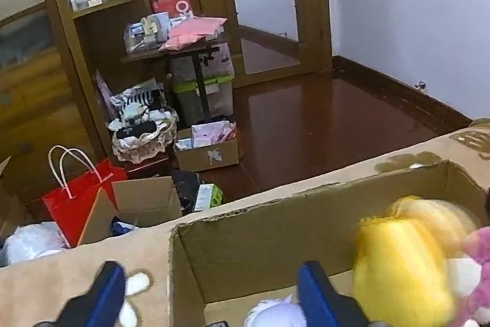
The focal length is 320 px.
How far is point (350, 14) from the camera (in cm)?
166.9
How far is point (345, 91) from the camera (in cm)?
174.7
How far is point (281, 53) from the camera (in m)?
1.922
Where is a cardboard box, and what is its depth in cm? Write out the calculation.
Location: (146, 202)
Edges: (88, 216), (175, 192)
Size in the image = sqrt((175 - 88)^2 + (216 - 192)^2) = 90 px
Actual size ≈ 21.8 cm
Depth = focal length * actual size / size in the image = 320 * 21.8 / 90 = 77.5 cm
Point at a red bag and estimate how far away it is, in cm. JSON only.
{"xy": [68, 205], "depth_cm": 74.0}
